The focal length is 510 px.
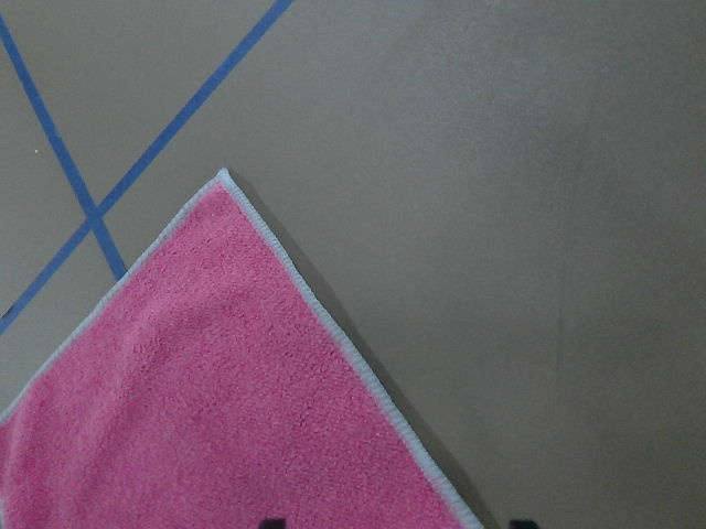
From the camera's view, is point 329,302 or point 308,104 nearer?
point 329,302

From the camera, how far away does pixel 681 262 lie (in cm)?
17.7

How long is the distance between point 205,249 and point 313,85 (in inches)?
4.08

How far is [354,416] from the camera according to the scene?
21.5 centimetres

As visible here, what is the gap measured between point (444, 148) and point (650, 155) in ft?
0.263

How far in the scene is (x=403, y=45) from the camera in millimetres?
245

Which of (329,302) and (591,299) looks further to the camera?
(329,302)

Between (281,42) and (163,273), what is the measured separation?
144mm

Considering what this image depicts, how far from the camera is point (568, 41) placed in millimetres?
210

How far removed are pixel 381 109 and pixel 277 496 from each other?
18.4 centimetres

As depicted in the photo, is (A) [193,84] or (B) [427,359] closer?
(B) [427,359]

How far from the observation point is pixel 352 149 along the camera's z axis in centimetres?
24.7

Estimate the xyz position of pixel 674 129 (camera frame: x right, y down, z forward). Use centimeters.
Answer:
(11.8, -4.9, 18.6)

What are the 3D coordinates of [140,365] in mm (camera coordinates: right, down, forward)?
(-113, 55, 271)

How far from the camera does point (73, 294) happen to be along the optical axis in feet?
1.043

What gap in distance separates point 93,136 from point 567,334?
317mm

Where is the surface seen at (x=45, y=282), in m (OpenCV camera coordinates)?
(-0.202, 0.013, 0.333)

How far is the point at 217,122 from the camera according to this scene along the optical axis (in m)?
0.291

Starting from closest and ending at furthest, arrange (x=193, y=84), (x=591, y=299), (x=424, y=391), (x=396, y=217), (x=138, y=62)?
(x=591, y=299), (x=424, y=391), (x=396, y=217), (x=193, y=84), (x=138, y=62)

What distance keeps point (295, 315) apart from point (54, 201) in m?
0.217

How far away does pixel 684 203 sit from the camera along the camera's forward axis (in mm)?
180

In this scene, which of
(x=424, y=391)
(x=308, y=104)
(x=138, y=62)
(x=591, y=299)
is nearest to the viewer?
(x=591, y=299)

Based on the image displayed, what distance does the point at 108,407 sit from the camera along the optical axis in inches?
10.86
